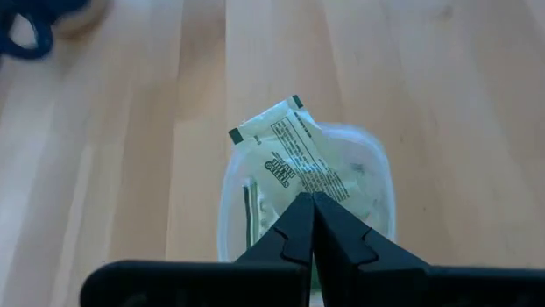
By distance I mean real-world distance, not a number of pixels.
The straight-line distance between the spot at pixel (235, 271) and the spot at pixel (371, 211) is 9.8 centimetres.
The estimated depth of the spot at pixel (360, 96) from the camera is 21.4 centimetres.
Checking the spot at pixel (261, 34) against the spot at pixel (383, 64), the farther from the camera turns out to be the spot at pixel (261, 34).
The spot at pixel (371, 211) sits 12.0 centimetres from the camera.
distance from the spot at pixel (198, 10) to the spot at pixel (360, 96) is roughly 19.5 centimetres
